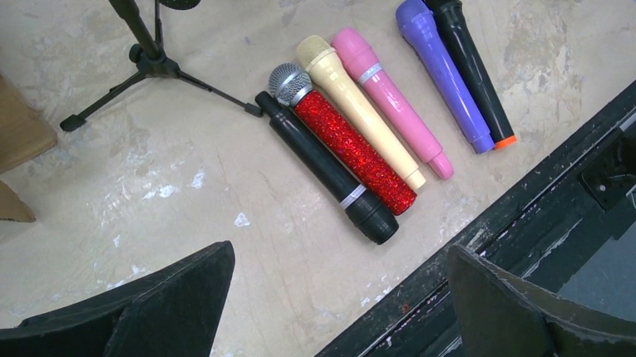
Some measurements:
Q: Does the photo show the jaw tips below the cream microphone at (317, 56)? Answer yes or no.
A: Yes.
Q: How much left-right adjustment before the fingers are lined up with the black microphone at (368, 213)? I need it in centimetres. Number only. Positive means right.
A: +2.1
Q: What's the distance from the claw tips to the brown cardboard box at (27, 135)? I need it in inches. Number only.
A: 16.9
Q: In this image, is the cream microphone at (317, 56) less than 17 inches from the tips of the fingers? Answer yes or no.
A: Yes.
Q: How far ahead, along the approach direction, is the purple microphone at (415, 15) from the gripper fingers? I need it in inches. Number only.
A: 16.2
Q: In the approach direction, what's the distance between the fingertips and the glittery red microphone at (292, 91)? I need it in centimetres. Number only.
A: 28.6
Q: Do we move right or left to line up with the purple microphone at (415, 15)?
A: right
